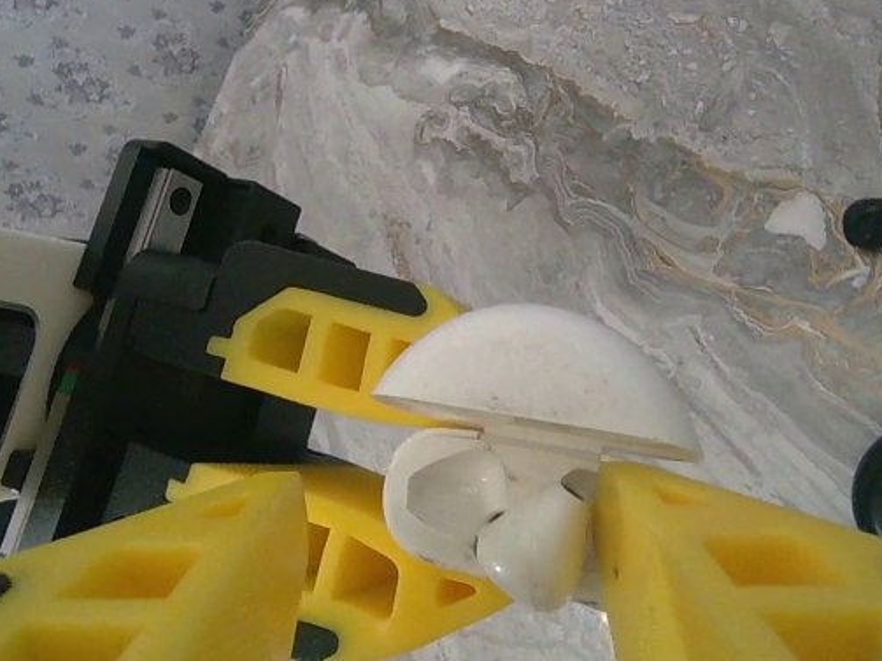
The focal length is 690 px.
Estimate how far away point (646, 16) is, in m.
0.31
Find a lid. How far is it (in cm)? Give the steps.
Position in the image: (533, 370)
Opposite edges: (535, 435), (557, 309)
Size in pixels = sqrt((557 - 535)^2 + (435 - 309)^2) = 128 px
Real size: about 1.7 cm
Depth = focal length * real size / size in pixels = 690 * 1.7 / 128 = 9.2 cm
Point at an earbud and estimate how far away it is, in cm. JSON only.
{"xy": [868, 218], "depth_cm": 21.3}
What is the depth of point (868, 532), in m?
0.19
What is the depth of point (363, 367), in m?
0.12
